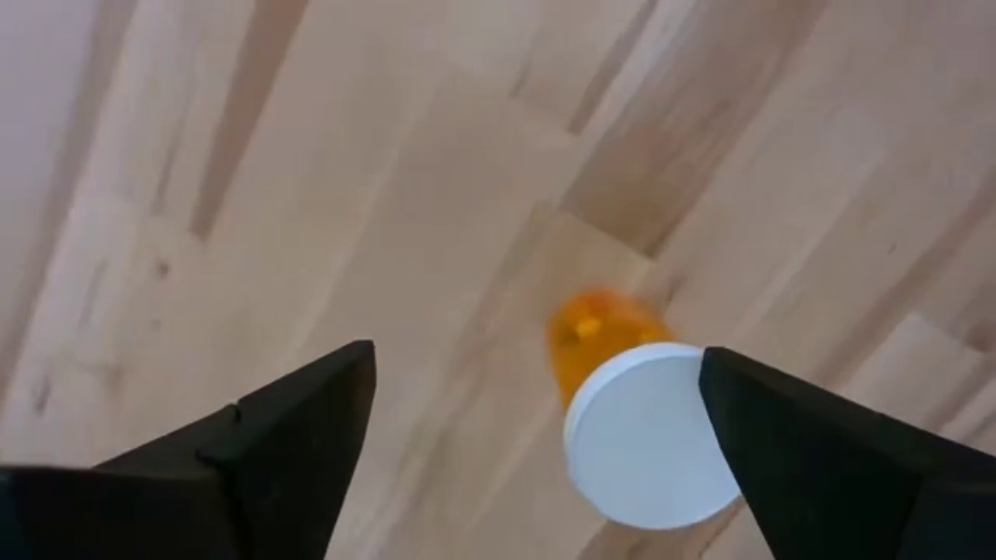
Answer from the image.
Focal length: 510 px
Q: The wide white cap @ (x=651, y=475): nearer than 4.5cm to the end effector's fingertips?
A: Yes.
